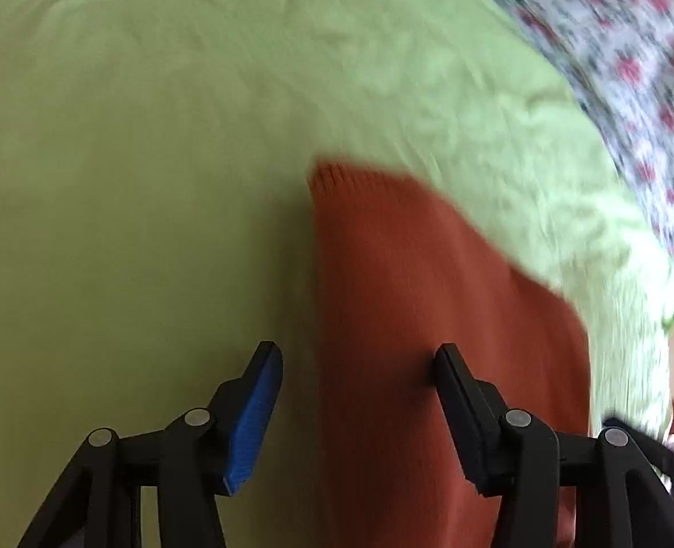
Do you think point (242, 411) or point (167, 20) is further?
point (167, 20)

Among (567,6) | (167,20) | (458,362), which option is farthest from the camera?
(567,6)

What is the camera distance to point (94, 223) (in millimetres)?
118

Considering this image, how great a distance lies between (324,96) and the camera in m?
0.192

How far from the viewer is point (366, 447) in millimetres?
115

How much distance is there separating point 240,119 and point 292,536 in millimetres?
203

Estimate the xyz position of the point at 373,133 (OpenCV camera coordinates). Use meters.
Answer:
(0.022, -0.088, 0.208)

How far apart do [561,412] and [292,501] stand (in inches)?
6.50

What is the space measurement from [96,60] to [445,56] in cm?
24.9

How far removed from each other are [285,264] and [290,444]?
82 mm

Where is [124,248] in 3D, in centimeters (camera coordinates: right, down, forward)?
(-8.6, -0.9, 12.3)

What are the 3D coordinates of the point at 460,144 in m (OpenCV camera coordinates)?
(0.097, -0.103, 0.254)

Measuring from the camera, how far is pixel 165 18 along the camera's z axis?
0.144m

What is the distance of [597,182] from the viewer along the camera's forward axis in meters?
0.329

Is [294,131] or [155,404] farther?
[294,131]

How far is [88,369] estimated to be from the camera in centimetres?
10.7

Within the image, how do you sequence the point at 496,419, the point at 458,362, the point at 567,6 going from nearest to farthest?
the point at 496,419 → the point at 458,362 → the point at 567,6

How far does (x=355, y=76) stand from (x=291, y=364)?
0.602 feet

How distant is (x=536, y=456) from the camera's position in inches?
2.40

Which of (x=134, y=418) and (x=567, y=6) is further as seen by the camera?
(x=567, y=6)

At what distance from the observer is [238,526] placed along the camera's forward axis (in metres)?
0.119

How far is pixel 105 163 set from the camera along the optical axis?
123 millimetres

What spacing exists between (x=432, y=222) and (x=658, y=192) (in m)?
0.485
